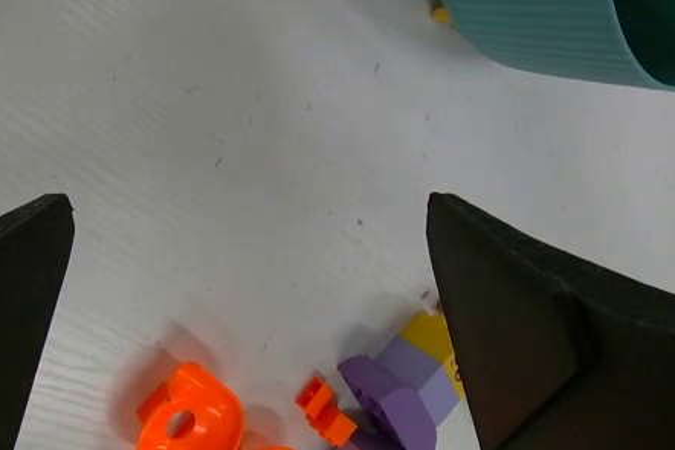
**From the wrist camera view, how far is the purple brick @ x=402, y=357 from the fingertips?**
approximately 7.7 inches

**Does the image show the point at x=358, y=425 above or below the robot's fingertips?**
below

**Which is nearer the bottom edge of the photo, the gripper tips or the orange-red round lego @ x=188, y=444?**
the orange-red round lego @ x=188, y=444

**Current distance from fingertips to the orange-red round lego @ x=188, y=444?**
approximately 5.7 inches

